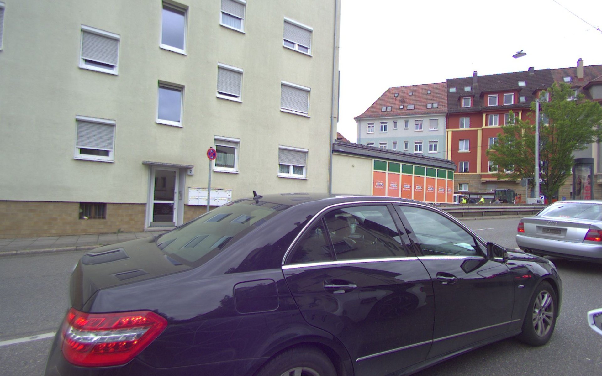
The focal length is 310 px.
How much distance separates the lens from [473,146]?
154ft

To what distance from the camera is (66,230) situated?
9944 mm

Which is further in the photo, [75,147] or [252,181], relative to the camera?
[252,181]

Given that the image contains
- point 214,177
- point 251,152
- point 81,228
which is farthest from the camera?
point 251,152

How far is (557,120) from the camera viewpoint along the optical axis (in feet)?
76.7

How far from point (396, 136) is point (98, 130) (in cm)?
4675

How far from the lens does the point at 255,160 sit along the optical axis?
44.3ft

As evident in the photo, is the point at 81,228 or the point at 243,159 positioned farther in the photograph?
the point at 243,159

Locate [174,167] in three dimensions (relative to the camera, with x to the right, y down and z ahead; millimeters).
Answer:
(-5051, -861, 12084)

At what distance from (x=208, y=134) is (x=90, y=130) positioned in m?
3.90

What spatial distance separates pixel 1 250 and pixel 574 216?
1270 cm

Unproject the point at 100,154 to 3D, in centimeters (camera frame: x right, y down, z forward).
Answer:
(-692, -118, 1055)

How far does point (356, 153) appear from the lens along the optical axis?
16.7m

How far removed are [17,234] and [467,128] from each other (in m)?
52.0

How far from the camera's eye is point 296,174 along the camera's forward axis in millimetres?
14815

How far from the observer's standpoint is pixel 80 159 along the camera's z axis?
10.1m

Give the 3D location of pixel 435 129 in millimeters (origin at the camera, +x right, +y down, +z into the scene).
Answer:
(20897, -9301, 48878)

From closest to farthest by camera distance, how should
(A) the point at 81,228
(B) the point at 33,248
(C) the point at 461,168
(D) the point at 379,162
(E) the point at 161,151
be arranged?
(B) the point at 33,248 → (A) the point at 81,228 → (E) the point at 161,151 → (D) the point at 379,162 → (C) the point at 461,168

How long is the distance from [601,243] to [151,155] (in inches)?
495

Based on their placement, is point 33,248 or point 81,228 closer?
point 33,248

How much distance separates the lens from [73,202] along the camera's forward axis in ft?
33.0

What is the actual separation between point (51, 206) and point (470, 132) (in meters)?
51.0

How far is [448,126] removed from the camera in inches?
1902
